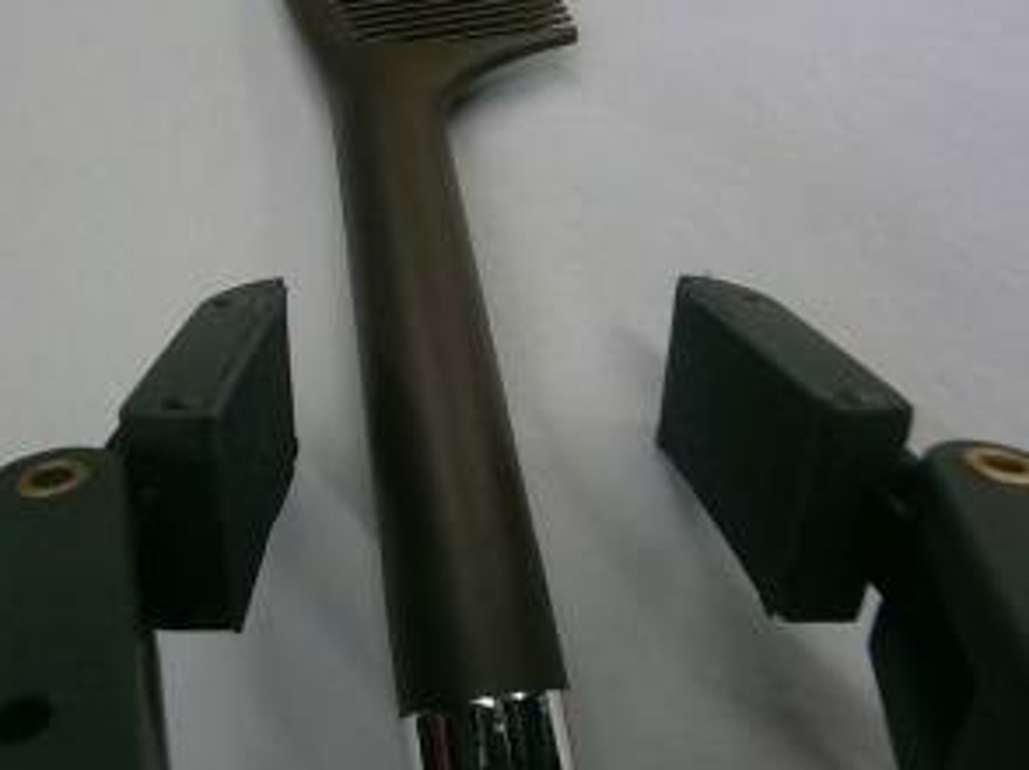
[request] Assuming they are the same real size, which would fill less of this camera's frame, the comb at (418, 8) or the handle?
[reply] the comb
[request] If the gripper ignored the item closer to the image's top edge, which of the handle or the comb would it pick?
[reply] the handle
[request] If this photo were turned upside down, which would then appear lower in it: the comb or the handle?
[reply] the comb
